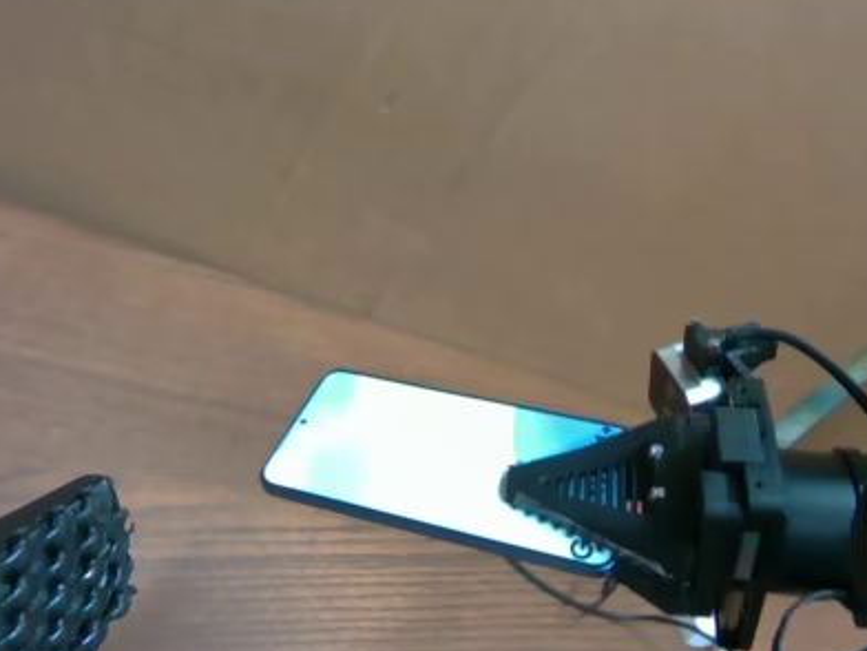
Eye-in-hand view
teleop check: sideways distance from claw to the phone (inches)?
left by 1.5
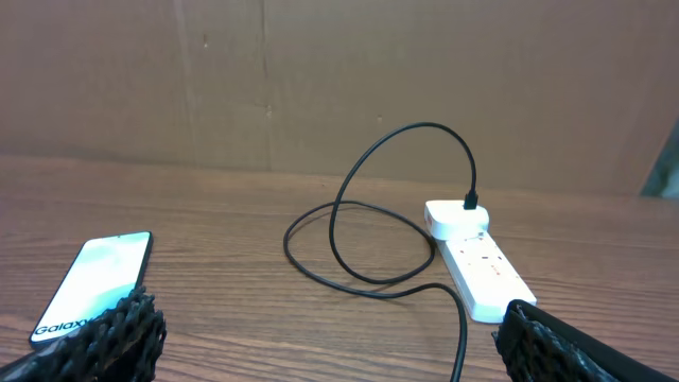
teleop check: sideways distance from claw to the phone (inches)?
left by 9.7
